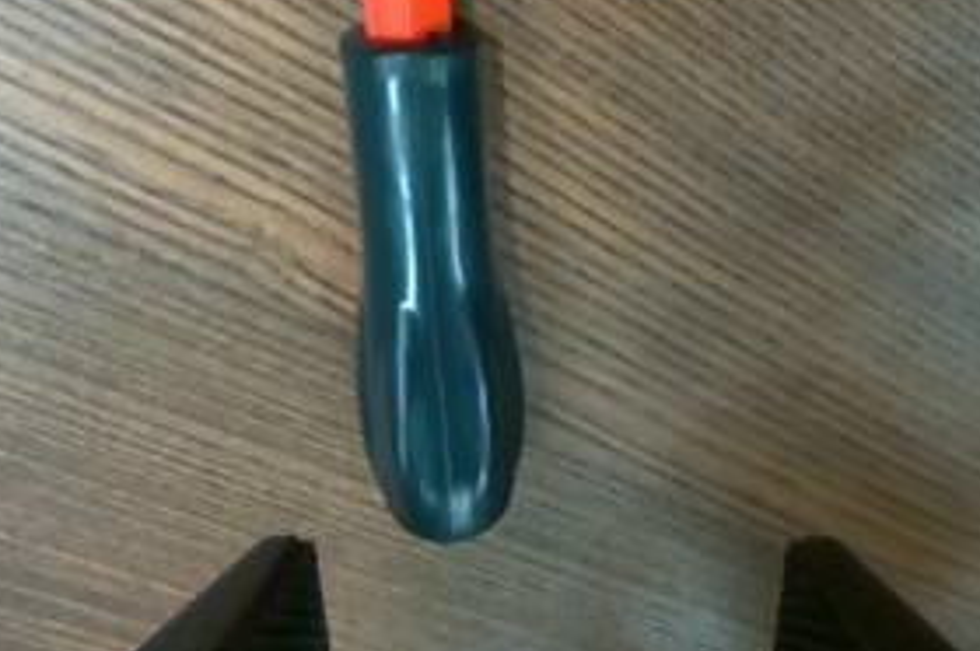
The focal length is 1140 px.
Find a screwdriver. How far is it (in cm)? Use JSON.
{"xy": [428, 344], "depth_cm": 15.1}
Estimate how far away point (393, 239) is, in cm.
14.8
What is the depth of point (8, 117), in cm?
15.0
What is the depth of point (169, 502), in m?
0.177
